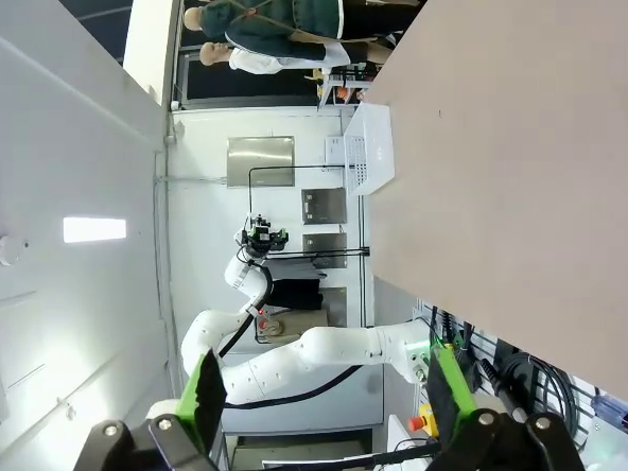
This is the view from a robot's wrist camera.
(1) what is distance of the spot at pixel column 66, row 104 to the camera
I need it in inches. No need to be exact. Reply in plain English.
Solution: The distance between the lens and the spot at pixel column 66, row 104 is 81 inches.
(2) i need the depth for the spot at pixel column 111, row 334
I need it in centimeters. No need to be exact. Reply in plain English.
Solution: The spot at pixel column 111, row 334 lies at roughly 264 centimeters from the camera.
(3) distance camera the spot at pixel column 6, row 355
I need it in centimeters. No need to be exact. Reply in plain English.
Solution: Looking through the camera, the spot at pixel column 6, row 355 is about 142 centimeters away.
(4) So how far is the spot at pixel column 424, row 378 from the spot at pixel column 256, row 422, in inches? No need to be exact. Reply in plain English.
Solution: The vector from the spot at pixel column 424, row 378 to the spot at pixel column 256, row 422 has a length of 137 inches.
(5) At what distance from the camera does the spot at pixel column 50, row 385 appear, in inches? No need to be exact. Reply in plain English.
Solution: The camera is separated from the spot at pixel column 50, row 385 by 69 inches.
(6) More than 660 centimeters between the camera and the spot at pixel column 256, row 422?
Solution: No.
